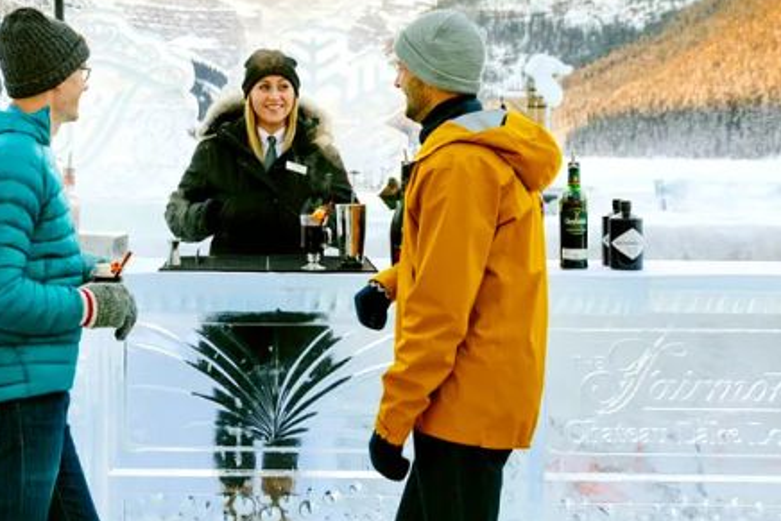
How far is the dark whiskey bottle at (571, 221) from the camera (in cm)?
214.1
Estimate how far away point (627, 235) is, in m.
2.16
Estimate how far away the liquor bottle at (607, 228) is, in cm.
219.5
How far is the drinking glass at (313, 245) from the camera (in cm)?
216.6
